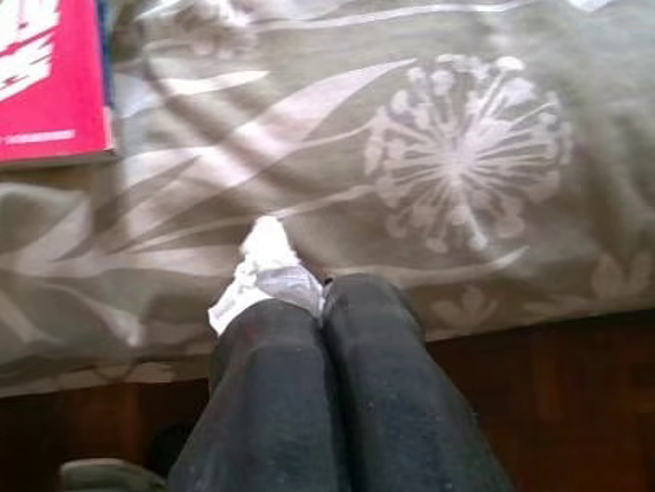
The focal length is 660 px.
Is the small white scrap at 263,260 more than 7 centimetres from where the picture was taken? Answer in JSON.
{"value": true}
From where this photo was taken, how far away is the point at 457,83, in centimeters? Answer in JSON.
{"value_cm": 26.0}
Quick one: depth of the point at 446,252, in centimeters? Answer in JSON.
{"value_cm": 27.7}
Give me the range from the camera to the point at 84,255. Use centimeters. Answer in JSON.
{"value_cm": 24.7}
